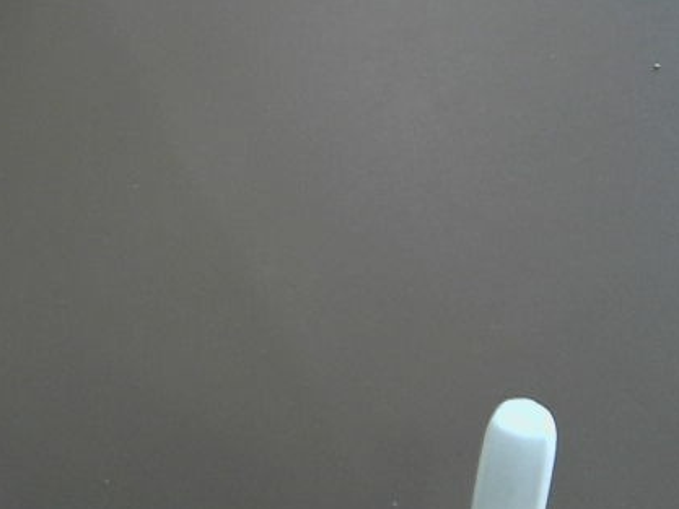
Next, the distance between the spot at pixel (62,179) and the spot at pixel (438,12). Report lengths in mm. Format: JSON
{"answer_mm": 196}
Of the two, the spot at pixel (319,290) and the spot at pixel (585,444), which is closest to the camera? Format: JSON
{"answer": "spot at pixel (585,444)"}
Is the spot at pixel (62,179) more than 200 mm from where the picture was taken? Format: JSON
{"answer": true}
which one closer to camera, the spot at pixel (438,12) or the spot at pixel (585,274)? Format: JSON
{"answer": "spot at pixel (585,274)"}
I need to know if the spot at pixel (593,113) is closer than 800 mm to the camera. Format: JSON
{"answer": true}
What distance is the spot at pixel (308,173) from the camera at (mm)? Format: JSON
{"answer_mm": 327}
